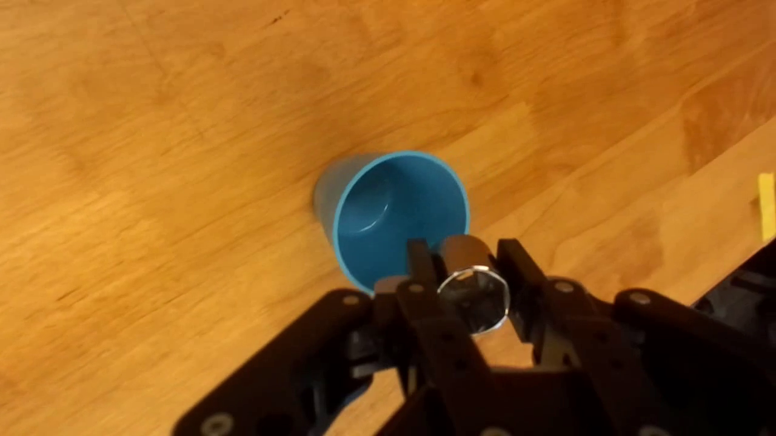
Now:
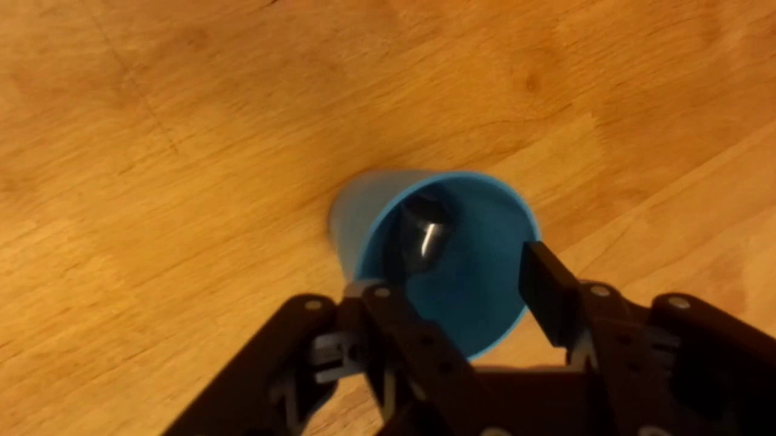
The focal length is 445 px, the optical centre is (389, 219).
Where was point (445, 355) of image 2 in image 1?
on the gripper
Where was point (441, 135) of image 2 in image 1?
[406, 121]
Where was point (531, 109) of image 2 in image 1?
[477, 100]
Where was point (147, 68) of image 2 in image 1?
[180, 74]
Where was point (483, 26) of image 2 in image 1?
[436, 36]
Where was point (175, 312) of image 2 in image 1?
[203, 264]
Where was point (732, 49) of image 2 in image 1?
[636, 49]
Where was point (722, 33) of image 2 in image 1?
[627, 36]
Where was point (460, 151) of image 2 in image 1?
[422, 134]
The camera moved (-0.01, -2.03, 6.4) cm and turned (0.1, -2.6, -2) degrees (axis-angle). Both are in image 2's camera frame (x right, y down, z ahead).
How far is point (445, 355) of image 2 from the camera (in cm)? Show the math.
In image 1: it moves with the camera, so can't triangulate
Depth ≈ 9.1 cm
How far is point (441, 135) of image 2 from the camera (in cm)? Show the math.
In image 1: (406, 121)
Lens distortion: small
Without the rotation = (406, 121) rotated by (-0.1, 2.6, 2) degrees = (430, 123)
Disparity in y = 123 − 135 = -12 px
Pixels from centre = 123 − 219 = -96 px
Depth = (focal length × move down − pixels from centre × move ahead) ÷ disparity = (445 × (-2.03) − (-96) × 6.4) ÷ (-12) = (-903.35 − (-614.4)) ÷ (-12) = -288.95 ÷ (-12) = 24.1 cm
